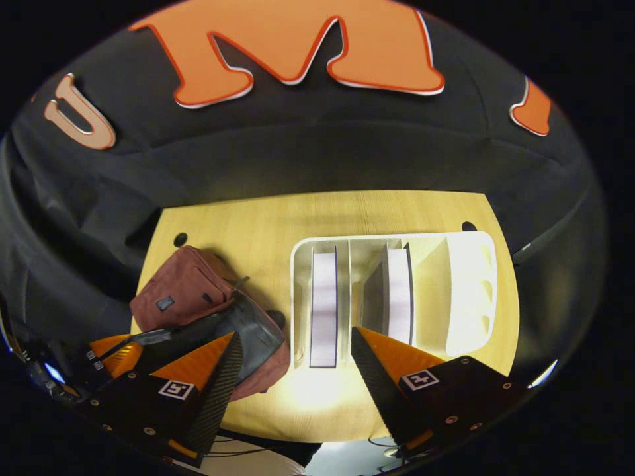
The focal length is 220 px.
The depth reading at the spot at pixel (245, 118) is 0.26 m.
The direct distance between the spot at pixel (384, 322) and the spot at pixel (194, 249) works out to 0.39 m.
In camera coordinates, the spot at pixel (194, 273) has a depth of 0.38 m.
